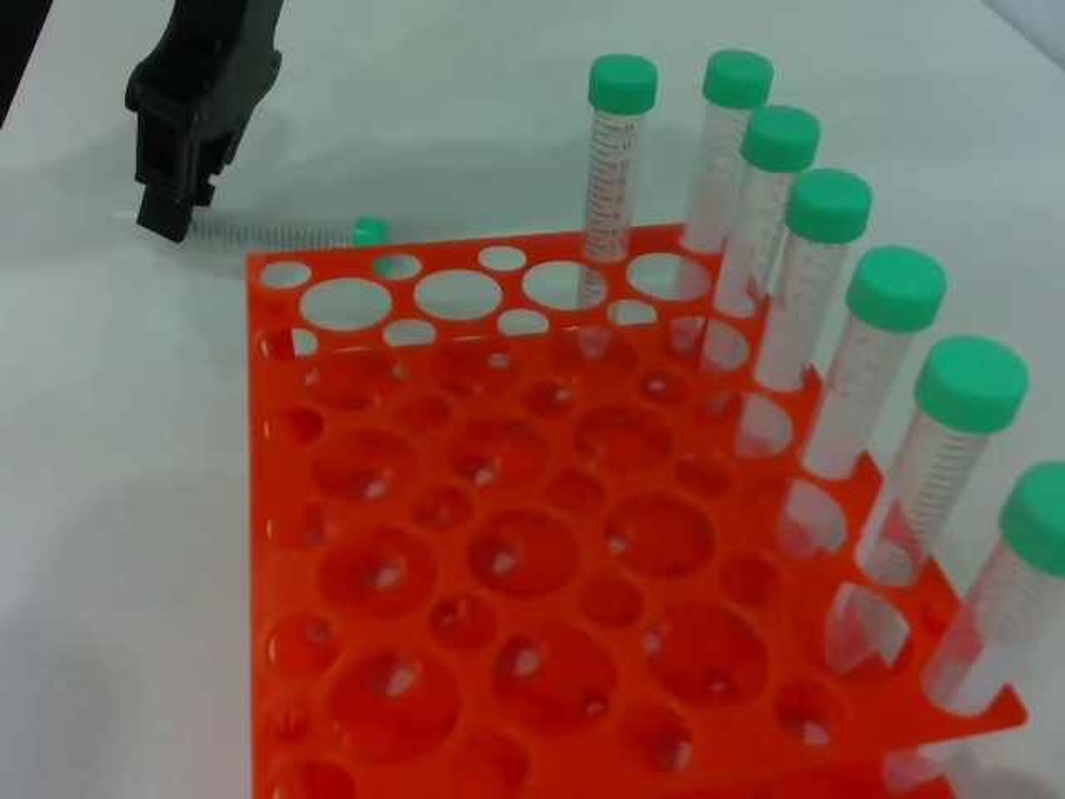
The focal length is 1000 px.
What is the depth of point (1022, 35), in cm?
62.8
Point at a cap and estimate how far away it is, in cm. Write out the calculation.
Location: (896, 290)
Edges: (855, 275), (940, 303)
Span in pixels = sqrt((940 - 855)^2 + (303 - 275)^2) = 89 px
True span ≈ 2.0 cm
Depth = focal length * true span / span in pixels = 1000 * 2.0 / 89 = 22.5 cm
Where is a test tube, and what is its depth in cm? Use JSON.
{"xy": [970, 390], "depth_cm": 20.9}
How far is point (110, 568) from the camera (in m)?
0.316
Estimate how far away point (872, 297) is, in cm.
23.4
